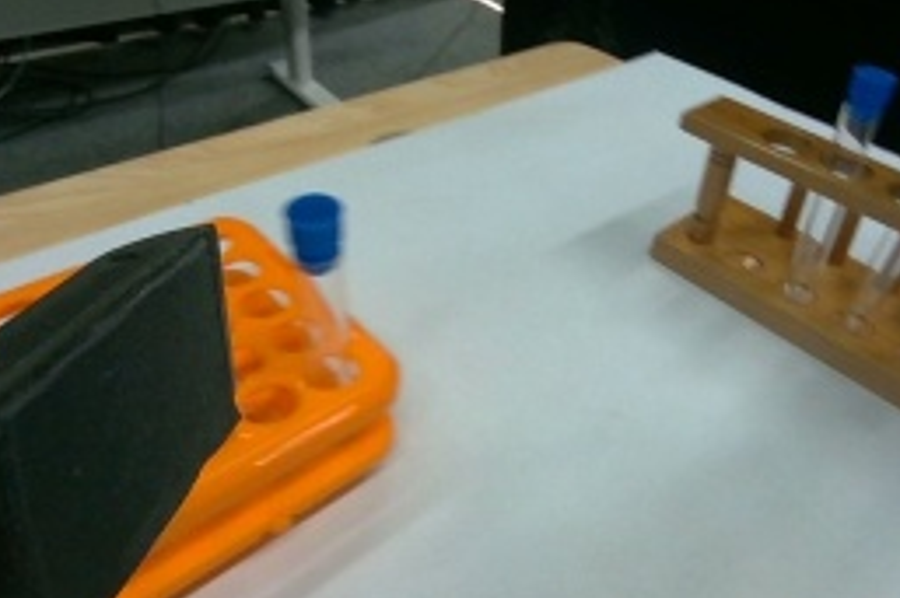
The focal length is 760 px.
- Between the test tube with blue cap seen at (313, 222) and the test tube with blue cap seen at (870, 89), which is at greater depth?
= test tube with blue cap seen at (870, 89)
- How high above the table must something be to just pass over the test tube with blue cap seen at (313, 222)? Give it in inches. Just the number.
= 4.6
